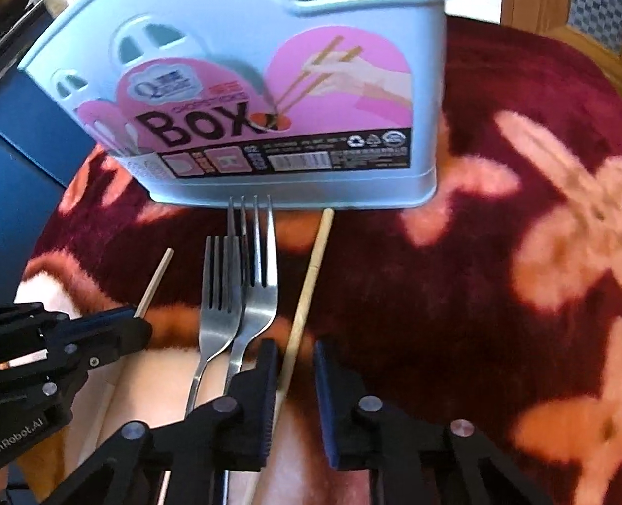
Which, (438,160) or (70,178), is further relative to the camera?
(70,178)

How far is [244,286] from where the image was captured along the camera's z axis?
0.135m

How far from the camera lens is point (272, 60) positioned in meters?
0.082

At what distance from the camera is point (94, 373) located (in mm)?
137

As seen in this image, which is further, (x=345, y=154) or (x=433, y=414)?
(x=345, y=154)

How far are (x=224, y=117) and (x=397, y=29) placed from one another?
71 mm

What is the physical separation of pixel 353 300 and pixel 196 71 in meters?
0.109

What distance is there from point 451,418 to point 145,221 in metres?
0.208

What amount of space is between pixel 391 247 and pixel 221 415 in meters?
0.102

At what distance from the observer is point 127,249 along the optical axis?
0.569ft

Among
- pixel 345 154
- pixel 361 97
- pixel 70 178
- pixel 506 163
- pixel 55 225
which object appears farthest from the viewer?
pixel 70 178

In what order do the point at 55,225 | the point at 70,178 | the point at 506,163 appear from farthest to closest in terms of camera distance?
the point at 70,178 > the point at 55,225 > the point at 506,163

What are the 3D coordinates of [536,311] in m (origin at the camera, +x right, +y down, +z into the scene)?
(0.101, 0.024, 0.105)

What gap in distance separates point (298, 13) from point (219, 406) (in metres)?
0.112

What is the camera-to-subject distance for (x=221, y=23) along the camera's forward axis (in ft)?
0.225

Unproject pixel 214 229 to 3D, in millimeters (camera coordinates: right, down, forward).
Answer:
(-55, -13, 165)

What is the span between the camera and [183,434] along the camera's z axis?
0.060 m

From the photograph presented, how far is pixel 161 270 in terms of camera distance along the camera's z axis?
0.156m

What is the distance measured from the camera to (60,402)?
3.05 inches

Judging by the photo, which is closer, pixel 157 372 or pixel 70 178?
pixel 157 372

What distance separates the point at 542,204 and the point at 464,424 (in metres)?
0.126

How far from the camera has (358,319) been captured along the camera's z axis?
122 mm

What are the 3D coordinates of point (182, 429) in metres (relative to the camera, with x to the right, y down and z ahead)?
(-0.032, 0.044, 0.061)
